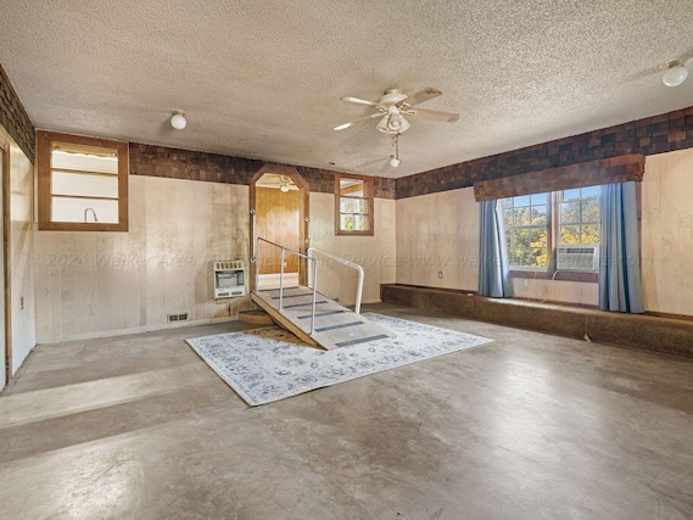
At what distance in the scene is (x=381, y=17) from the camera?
8.06ft

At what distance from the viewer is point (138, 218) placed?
529cm

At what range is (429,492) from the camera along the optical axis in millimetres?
1792

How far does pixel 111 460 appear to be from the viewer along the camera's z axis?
2.06 meters

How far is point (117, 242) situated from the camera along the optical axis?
5.13m

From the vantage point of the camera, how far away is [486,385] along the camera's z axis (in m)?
3.19

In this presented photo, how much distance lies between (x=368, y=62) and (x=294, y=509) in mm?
3209

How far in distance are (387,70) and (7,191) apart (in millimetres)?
3696

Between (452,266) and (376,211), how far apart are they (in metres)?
2.11

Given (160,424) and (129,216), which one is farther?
(129,216)

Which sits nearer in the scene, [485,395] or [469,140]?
[485,395]

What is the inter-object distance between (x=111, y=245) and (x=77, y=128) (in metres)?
1.61

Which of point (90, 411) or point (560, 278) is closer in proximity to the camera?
point (90, 411)

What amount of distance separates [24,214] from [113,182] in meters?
2.43

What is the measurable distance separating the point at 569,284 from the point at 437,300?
2.23m

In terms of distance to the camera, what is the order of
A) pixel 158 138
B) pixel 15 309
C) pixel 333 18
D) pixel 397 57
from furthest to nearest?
pixel 158 138
pixel 15 309
pixel 397 57
pixel 333 18

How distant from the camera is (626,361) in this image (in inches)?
152

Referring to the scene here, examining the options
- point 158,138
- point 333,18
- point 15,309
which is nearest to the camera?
point 333,18

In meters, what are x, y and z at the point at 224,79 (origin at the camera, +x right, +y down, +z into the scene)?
(-1.16, -1.71, 3.33)

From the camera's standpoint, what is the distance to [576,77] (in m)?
3.37

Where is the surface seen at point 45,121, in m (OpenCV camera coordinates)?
(-3.77, -1.74, 4.36)

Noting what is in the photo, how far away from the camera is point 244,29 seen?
2.57 m

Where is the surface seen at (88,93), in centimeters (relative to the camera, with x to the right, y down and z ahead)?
(-266, -172, 359)
